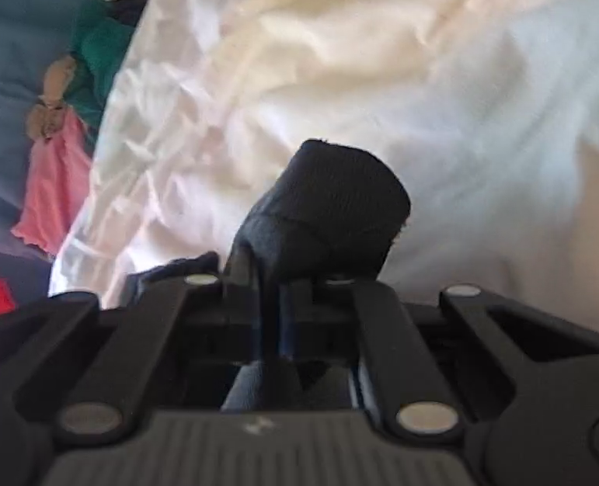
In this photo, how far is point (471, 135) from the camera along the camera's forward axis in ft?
0.72

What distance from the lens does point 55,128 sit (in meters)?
1.44

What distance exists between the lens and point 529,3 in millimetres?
201

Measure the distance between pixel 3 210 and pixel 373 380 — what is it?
1713 millimetres

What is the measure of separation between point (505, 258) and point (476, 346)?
0.403ft

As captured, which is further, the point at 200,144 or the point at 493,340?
the point at 200,144

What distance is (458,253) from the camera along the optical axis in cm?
21.4

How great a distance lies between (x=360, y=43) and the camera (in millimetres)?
301

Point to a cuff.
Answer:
(329, 199)

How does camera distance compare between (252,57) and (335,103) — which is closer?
(335,103)

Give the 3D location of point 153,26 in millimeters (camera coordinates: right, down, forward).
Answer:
(-172, -251, 628)

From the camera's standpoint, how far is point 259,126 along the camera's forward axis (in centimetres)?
38.1

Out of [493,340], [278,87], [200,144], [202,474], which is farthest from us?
[200,144]

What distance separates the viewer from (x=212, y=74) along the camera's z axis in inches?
18.13

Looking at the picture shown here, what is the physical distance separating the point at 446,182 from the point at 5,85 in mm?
1617

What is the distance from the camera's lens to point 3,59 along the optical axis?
1463mm

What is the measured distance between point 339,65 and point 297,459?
284 mm

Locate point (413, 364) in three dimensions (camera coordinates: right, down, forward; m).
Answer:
(0.015, 0.016, 0.073)
